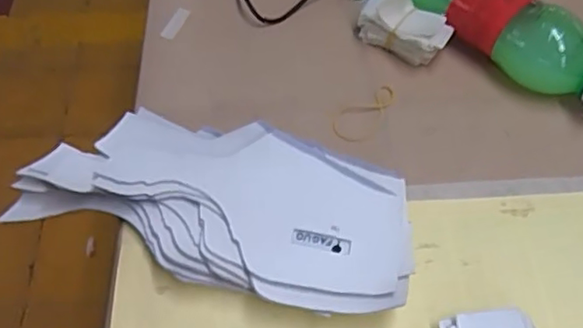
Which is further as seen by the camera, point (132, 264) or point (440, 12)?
point (440, 12)

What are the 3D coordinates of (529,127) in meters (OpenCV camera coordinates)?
(0.170, -0.026, 0.427)

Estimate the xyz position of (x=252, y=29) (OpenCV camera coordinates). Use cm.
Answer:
(-3.1, -10.7, 48.7)

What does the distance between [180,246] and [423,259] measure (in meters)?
0.147

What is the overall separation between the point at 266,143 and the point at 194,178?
1.95 inches

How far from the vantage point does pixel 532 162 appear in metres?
0.411

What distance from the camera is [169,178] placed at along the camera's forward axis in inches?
15.23

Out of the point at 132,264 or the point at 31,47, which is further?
the point at 31,47

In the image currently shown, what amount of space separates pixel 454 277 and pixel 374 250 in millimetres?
57

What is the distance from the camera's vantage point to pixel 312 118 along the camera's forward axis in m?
0.442

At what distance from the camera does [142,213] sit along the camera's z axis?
0.381 metres

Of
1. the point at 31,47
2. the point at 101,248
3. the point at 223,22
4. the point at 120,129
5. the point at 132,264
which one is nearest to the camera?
the point at 132,264

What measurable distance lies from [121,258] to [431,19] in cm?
27.6

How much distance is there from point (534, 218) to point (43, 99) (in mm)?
1202

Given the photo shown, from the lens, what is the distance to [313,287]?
0.339 m

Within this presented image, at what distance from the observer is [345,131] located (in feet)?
1.417

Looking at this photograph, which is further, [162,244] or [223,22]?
[223,22]

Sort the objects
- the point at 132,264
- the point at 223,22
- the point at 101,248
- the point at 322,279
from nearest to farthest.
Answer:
1. the point at 322,279
2. the point at 132,264
3. the point at 223,22
4. the point at 101,248

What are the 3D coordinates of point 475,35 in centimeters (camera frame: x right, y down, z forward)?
(14.1, -9.9, 45.7)

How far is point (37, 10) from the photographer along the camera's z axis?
1470 millimetres

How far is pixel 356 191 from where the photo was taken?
374 millimetres

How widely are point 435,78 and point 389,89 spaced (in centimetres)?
4.0

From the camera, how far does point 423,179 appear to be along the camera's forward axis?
0.407 m
